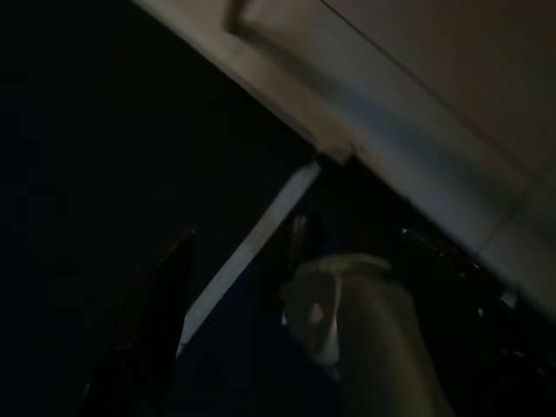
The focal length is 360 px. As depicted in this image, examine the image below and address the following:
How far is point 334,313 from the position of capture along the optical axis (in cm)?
27.5

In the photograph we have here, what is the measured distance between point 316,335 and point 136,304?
24.1 cm

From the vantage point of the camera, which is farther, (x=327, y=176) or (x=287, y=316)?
(x=327, y=176)

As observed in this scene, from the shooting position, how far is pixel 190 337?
0.622 metres

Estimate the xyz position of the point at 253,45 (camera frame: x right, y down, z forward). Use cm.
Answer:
(-4.7, -27.4, 59.6)

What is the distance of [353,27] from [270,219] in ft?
1.196

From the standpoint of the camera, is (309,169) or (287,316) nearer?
(287,316)

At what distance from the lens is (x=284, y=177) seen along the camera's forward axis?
0.620 metres

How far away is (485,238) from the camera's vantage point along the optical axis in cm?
64.5

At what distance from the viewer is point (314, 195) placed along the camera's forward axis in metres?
0.614

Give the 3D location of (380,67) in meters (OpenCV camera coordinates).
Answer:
(0.175, -0.247, 0.621)

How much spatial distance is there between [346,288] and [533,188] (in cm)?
58.0

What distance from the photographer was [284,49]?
23.51 inches

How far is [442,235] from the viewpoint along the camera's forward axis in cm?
63.9

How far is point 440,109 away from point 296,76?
268mm

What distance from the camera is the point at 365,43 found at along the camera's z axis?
0.618m

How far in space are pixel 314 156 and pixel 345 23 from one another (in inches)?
9.32

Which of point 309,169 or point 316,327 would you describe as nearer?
point 316,327

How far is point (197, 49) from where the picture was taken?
597 millimetres

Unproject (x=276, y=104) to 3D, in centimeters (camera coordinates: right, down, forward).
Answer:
(-0.8, -17.6, 60.3)

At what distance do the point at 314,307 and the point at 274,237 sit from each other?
1.040 ft
